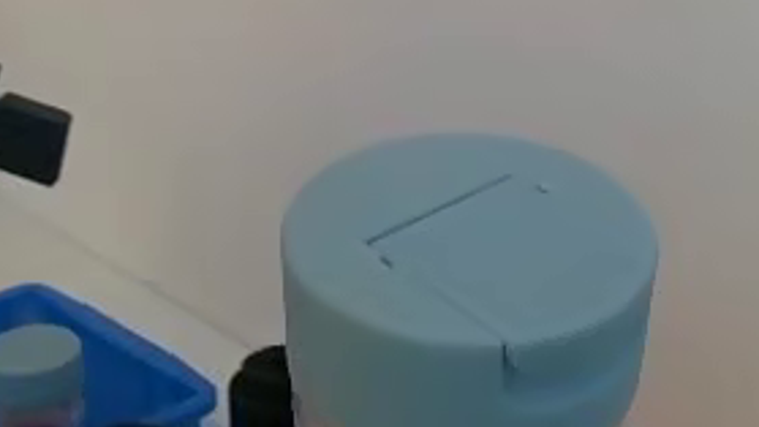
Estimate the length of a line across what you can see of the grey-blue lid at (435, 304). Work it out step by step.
True size ≈ 4.2 cm
Edge pixels: (287, 304), (648, 304)
Apparent size = 648 − 287 = 361 px
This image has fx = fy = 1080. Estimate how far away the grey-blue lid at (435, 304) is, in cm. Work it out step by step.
Distance = focal length × true size / apparent size = 1080 × 4.2 / 361 = 12.6 cm
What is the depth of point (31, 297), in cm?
63.6
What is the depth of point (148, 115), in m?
0.741
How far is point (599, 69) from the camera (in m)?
0.476
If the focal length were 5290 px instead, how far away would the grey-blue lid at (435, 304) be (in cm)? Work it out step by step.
Distance = focal length × true size / apparent size = 5290 × 4.2 / 361 = 61.5 cm
